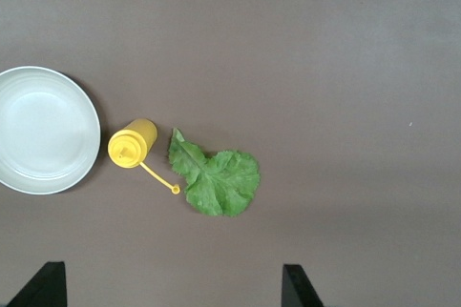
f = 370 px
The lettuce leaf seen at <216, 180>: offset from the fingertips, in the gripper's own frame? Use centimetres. 3.7 cm to the right, 5.4 cm down, 41.4 cm forward
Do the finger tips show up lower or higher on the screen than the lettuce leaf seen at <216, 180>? lower
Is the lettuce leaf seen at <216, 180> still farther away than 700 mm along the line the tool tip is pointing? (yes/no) no
